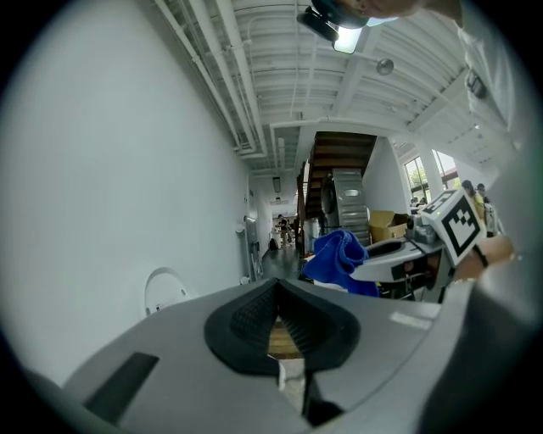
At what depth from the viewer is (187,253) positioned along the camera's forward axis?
0.824 meters

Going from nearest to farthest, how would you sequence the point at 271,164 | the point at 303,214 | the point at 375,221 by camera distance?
1. the point at 375,221
2. the point at 271,164
3. the point at 303,214

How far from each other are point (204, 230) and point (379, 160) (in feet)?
10.560

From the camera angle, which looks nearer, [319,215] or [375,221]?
[375,221]

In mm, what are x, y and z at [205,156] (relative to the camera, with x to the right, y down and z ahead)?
(-693, -616, 1167)

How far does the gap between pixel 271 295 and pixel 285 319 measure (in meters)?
0.025

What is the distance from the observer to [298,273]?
243.0 centimetres

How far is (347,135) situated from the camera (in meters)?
1.871

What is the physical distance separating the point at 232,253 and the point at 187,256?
2.994 ft

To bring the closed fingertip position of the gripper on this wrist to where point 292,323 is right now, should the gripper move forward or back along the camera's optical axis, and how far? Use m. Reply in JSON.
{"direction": "back", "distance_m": 0.031}

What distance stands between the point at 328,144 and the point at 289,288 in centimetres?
265.6

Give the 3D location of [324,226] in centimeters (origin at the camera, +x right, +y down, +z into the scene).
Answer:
(95.1, 20.3, 225.4)

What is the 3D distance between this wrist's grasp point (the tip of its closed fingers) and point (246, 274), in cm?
233.4

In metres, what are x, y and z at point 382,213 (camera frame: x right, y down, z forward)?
(1.600, -0.038, 1.539)

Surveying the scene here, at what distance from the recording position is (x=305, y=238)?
288.1cm

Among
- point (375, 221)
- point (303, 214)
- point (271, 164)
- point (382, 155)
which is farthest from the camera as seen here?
point (303, 214)

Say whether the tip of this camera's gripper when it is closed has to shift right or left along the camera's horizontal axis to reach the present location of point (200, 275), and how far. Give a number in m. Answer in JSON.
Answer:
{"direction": "left", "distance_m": 0.613}

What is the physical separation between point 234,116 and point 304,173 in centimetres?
220.2

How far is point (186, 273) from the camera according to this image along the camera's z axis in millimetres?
774

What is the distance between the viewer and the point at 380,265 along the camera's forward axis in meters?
0.124

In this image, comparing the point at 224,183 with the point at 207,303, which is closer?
the point at 207,303

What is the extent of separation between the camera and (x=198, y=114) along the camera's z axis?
979 mm

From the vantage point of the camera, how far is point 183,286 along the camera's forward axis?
638mm

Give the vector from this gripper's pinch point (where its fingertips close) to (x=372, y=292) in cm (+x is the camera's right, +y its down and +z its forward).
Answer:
(12.6, 5.0, 2.2)

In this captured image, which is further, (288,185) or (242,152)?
(288,185)

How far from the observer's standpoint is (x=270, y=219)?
4.092m

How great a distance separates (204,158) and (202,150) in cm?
8.1
